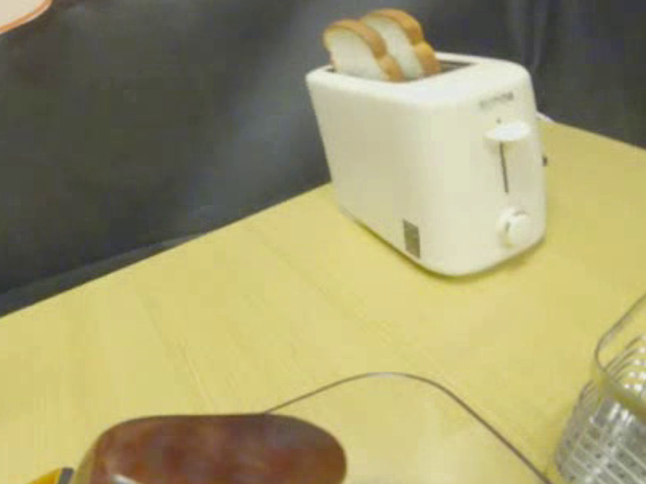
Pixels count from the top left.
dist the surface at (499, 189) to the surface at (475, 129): 5.4 cm
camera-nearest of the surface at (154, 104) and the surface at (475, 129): the surface at (475, 129)
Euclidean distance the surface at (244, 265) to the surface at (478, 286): 23.9 cm
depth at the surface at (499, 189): 37.4 cm
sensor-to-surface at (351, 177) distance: 50.5 cm
